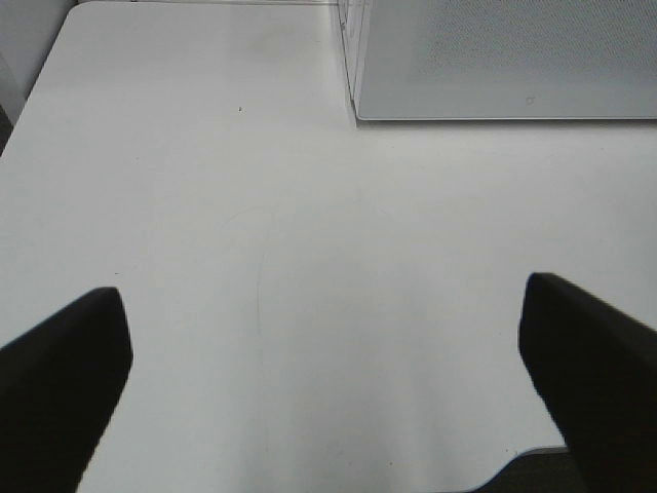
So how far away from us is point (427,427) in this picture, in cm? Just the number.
34
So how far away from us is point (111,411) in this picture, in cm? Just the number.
11
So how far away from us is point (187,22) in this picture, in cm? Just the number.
66
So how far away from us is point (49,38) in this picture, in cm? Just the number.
62
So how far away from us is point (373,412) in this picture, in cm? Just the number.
35
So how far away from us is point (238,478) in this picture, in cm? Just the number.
32
